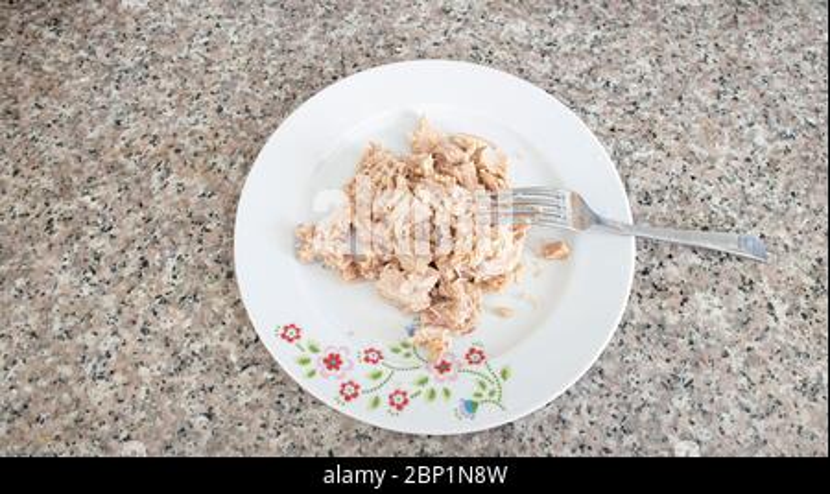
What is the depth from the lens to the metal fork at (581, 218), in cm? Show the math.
Edge pixels: (486, 199), (761, 239)
True size across the view ≈ 16.7 cm
Size in pixels = √((761 - 486)² + (239 - 199)²) = 278 px
Focal length ≈ 760 px
Depth = focal length · true size / size in pixels = 760 · 16.7 / 278 = 45.7 cm
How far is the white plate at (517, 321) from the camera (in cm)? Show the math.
Edge pixels: (233, 246), (636, 246)
True size across the view ≈ 23.9 cm
Size in pixels = 636 - 233 = 403 px
Depth = focal length · true size / size in pixels = 760 · 23.9 / 403 = 45.1 cm
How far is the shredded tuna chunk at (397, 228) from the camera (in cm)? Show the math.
Edge pixels: (496, 148), (381, 297)
True size across the view ≈ 11.1 cm
Size in pixels = √((496 - 381)² + (297 - 148)²) = 188 px
Depth = focal length · true size / size in pixels = 760 · 11.1 / 188 = 44.9 cm
